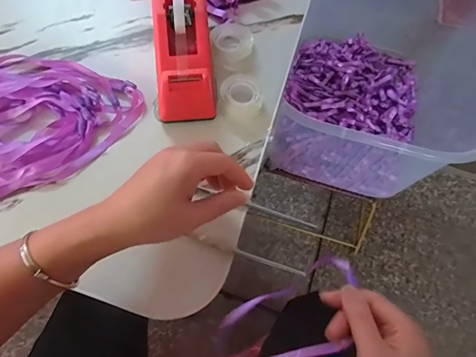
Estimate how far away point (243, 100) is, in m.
0.38
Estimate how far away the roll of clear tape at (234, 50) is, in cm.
42.1
